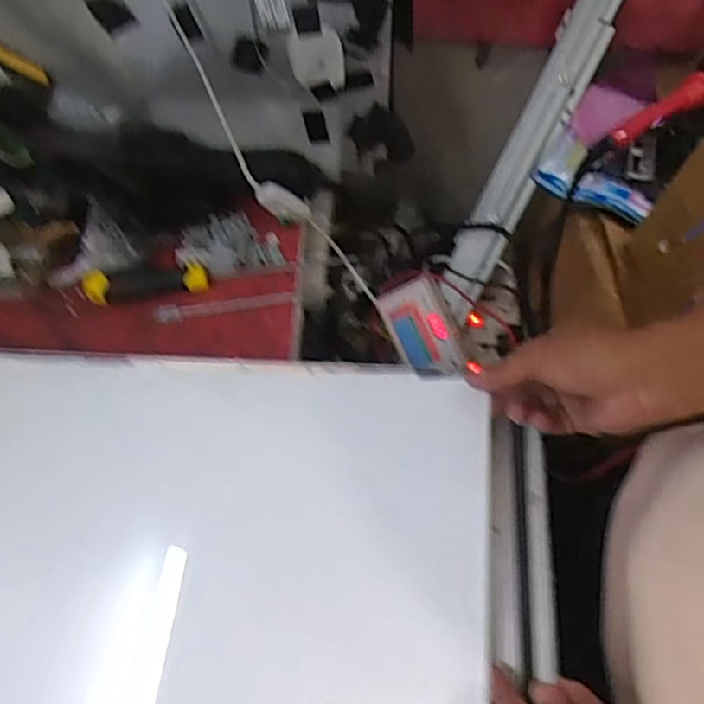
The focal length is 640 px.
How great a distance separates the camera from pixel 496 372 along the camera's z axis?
17.36 inches

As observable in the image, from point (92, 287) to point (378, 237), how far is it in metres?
0.32

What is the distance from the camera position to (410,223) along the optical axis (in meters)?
0.69

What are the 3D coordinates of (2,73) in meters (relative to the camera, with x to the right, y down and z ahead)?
(-0.281, -0.223, 0.510)

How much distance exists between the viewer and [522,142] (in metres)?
0.59

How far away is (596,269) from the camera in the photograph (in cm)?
53.3

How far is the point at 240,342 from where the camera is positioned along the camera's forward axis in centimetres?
56.6

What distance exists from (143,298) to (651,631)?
1.497 ft

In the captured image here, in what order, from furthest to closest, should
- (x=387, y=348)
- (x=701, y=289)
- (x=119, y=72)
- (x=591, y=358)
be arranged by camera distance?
(x=387, y=348) > (x=119, y=72) > (x=701, y=289) > (x=591, y=358)

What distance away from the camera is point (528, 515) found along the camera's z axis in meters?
0.46

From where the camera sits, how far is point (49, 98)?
1.739 feet

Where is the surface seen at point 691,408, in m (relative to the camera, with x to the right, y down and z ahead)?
(0.198, 0.033, 0.371)

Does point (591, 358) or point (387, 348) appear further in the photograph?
point (387, 348)

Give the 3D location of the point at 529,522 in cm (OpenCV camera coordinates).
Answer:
(12.7, 12.2, 45.4)

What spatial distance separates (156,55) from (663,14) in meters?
0.45

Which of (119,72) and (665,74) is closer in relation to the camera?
(119,72)

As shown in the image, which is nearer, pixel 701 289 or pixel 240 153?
pixel 701 289

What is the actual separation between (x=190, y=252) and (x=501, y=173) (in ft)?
1.00

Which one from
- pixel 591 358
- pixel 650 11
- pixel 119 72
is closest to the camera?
pixel 591 358

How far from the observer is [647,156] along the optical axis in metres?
0.55

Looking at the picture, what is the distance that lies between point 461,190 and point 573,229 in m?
0.36

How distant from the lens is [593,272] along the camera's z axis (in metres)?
0.53

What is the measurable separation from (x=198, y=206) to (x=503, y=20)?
0.32 meters
